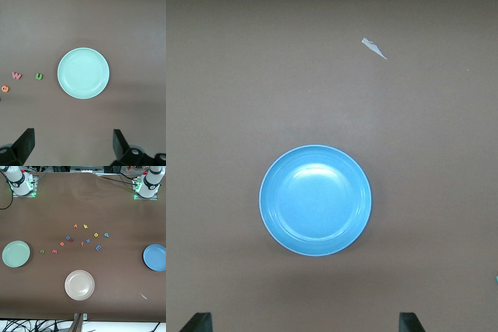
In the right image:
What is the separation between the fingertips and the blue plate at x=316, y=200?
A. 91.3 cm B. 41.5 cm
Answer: B.
